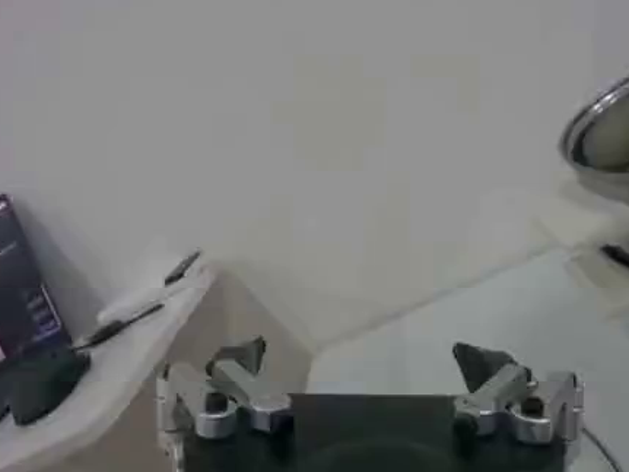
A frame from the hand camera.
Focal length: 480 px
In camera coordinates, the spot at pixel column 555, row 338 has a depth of 50.6 centimeters.
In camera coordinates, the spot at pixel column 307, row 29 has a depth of 61.6 centimeters.
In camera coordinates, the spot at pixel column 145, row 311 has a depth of 65.8 centimeters.
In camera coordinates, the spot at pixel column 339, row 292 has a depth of 73.0 centimeters.
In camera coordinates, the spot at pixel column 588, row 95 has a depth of 58.6 centimeters.
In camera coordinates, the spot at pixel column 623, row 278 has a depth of 31.7 centimeters.
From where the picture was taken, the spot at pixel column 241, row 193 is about 70.4 centimeters away.
